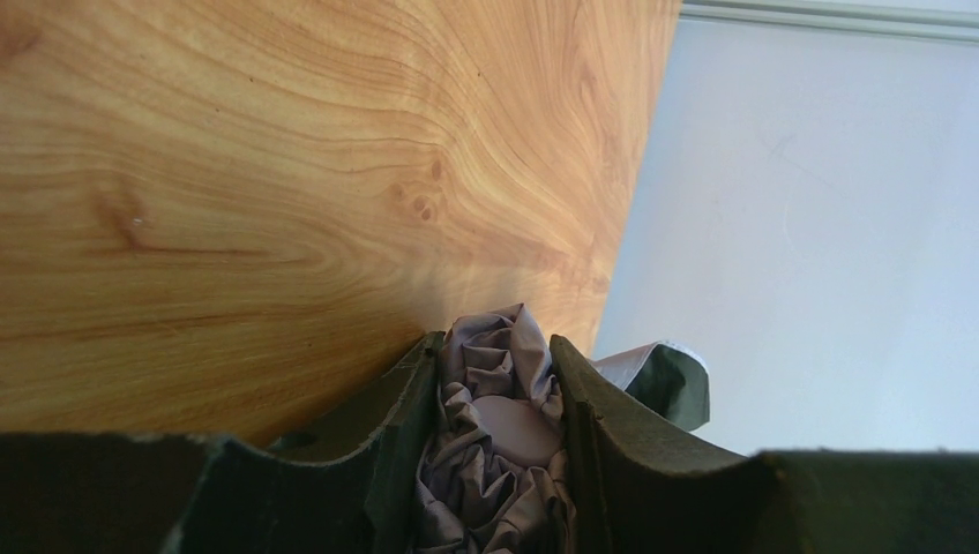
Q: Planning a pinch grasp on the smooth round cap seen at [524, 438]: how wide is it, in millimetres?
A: 13 mm
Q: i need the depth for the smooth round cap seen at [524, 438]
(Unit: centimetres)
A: 11.2 cm
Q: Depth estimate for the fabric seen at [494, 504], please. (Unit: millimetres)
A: 103 mm
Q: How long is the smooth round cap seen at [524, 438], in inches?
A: 0.8 in
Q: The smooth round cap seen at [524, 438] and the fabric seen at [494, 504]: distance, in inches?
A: 0.6 in
